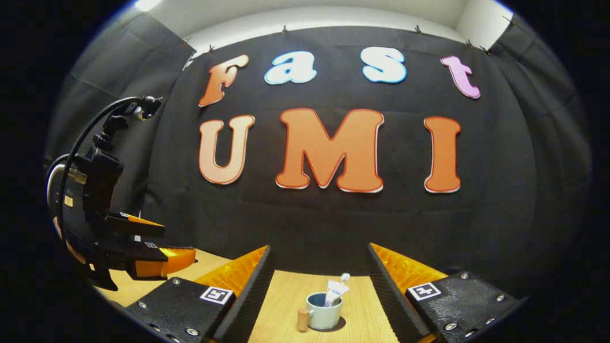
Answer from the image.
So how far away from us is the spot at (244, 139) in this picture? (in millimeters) 721
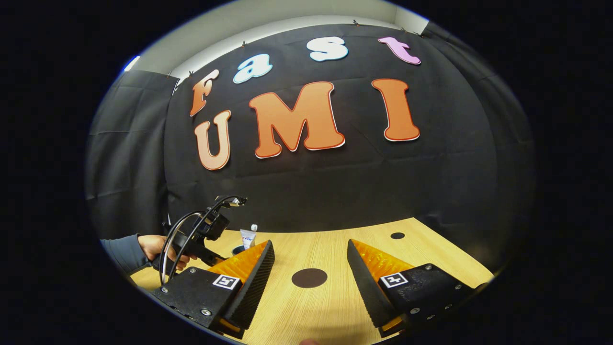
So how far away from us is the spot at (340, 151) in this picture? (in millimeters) 548
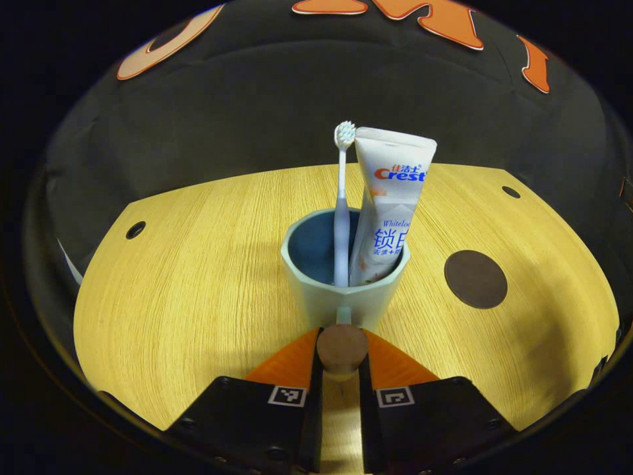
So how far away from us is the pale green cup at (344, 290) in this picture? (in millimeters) 120
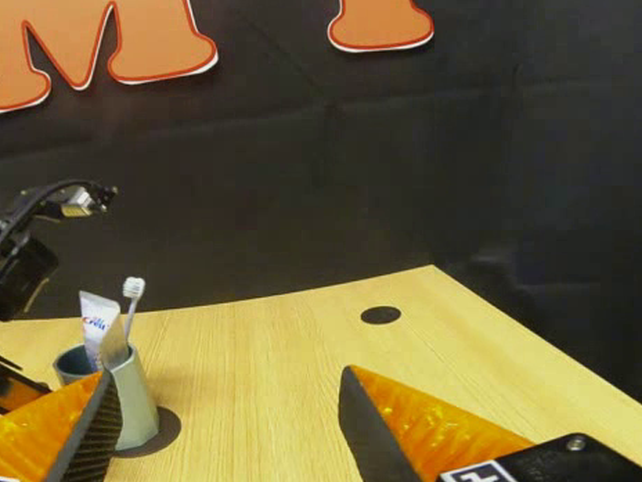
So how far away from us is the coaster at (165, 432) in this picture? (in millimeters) 361
